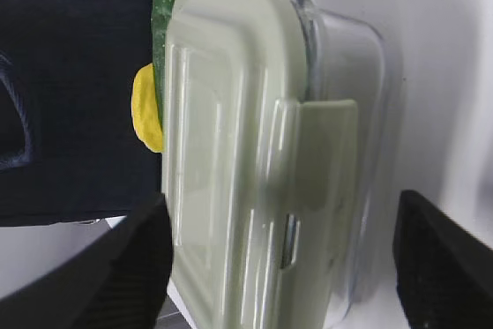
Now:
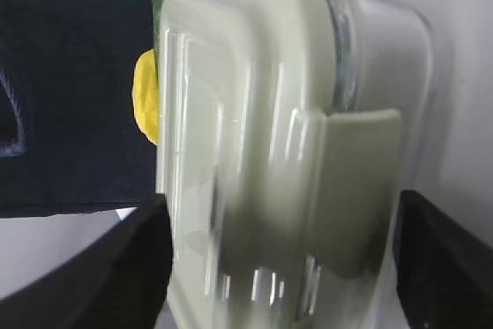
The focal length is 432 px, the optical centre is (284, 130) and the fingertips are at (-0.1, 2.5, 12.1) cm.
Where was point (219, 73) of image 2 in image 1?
[217, 78]
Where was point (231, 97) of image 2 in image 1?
[228, 96]
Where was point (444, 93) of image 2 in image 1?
[396, 93]
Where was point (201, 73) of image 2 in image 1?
[203, 79]
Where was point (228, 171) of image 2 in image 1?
[226, 158]
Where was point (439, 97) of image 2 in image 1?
[392, 96]
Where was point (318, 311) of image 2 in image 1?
[299, 258]
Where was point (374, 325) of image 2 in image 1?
[348, 290]
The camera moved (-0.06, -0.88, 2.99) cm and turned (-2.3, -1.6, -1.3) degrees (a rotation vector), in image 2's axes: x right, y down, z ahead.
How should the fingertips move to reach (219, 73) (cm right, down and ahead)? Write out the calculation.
In image 1: (217, 78)
Lens distortion: small
With the camera's turn undone = (217, 78) rotated by (2.3, 1.6, 1.3) degrees = (230, 59)
Disparity in y = 59 − 73 = -14 px
Pixels from centre = 59 − 130 = -71 px
Depth = (focal length × move down − pixels from centre × move ahead) / disparity = (432 × (-0.88) − (-71) × 2.99) / (-14) = (-380.16 − (-212.29)) / (-14) = -167.87 / (-14) = 12.0 cm
Right of the camera = (x − centre x) × depth / focal length = (219 − 284) × 12.0 / 432 = -1.8 cm
Down from the camera = (y − centre y) × depth / focal length = (73 − 130) × 12.0 / 432 = -1.6 cm
From the fingertips = (right, down, depth) − fingertips = (-1.8, -1.6, 12.0) − (-0.1, 2.5, 12.1) = (-1.7, -4.1, -0.1) cm
If I closed now, would that point be between the fingertips? no
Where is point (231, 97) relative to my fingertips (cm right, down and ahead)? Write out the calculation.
In image 1: (228, 96)
Lens distortion: small
With the camera's turn undone = (228, 96) rotated by (2.3, 1.6, 1.3) degrees = (241, 77)
Disparity in y = 77 − 97 = -20 px
Pixels from centre = 77 − 130 = -53 px
Depth = (focal length × move down − pixels from centre × move ahead) / disparity = (432 × (-0.88) − (-53) × 2.99) / (-20) = (-380.16 − (-158.47)) / (-20) = -221.69 / (-20) = 11.1 cm
Right of the camera = (x − centre x) × depth / focal length = (231 − 284) × 11.1 / 432 = -1.4 cm
Down from the camera = (y − centre y) × depth / focal length = (97 − 130) × 11.1 / 432 = -0.8 cm
From the fingertips = (right, down, depth) − fingertips = (-1.4, -0.8, 11.1) − (-0.1, 2.5, 12.1) = (-1.3, -3.3, -1.0) cm
If I closed now, would that point be between the fingertips? no
